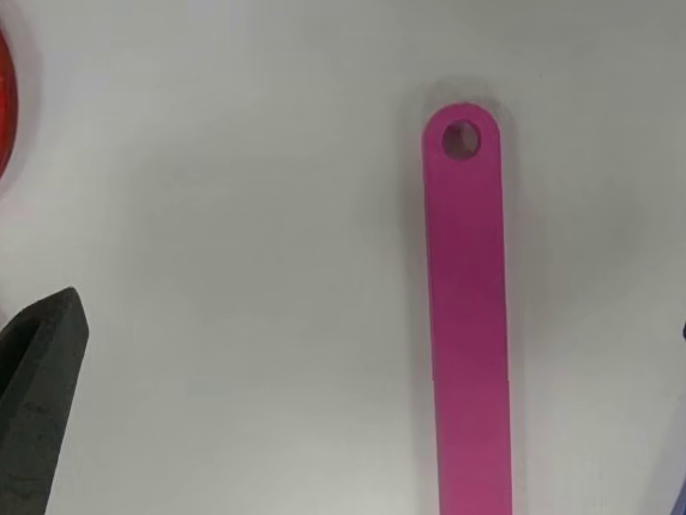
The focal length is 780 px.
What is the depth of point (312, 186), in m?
0.186
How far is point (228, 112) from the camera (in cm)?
18.2
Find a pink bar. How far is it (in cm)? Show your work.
Position in the image: (461, 139)
Opposite edges: (432, 358), (506, 355)
Size in the image = √((506 - 432)² + (358 - 355)²) = 74 px
True size ≈ 1.8 cm
Depth = focal length × true size / size in the image = 780 × 1.8 / 74 = 19.0 cm
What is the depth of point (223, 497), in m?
0.203
